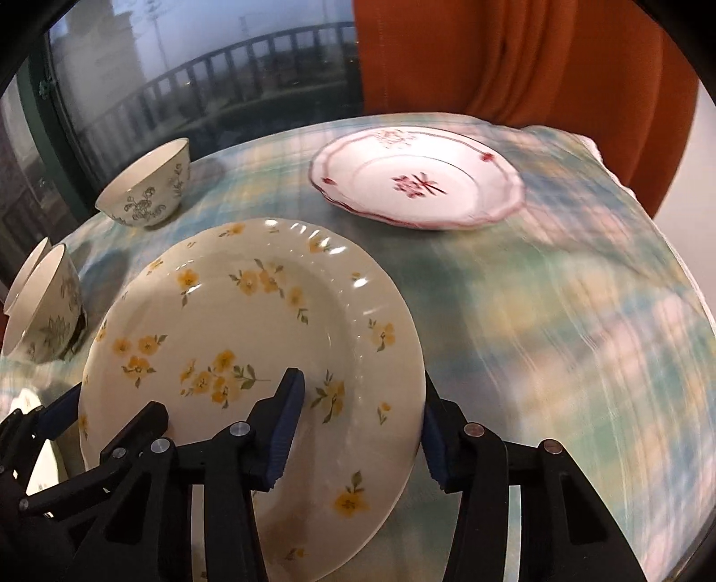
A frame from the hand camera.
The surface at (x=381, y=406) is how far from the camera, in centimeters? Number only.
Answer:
9.2
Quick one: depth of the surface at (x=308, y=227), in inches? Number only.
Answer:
5.9
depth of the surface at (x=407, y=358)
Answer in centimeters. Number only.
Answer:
10.0
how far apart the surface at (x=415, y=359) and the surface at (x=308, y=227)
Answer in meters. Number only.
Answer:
0.094
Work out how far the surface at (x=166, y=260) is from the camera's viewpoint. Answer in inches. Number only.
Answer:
6.0
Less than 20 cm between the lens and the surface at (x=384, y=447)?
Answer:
yes
